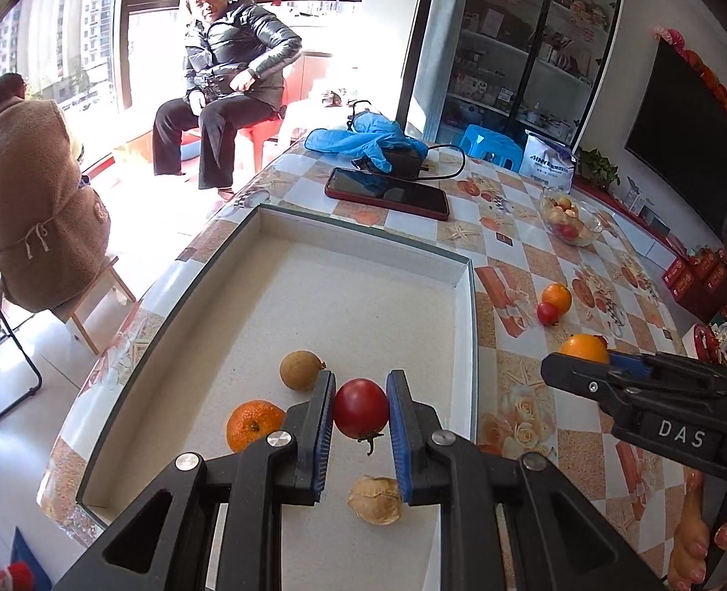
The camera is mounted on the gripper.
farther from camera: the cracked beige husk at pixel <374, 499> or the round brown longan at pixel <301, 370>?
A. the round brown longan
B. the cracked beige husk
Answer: A.
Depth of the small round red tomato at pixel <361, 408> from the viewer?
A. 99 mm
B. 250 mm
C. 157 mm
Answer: A.
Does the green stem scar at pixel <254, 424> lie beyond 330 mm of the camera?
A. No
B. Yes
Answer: A.
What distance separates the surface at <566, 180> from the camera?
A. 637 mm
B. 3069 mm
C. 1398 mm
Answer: C.
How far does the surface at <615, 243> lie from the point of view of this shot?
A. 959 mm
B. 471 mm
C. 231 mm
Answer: B.
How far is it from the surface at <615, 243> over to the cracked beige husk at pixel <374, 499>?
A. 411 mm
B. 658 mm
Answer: B.
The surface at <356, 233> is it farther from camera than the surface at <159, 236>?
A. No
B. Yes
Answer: A.
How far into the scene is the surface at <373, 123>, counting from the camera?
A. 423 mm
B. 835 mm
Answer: A.
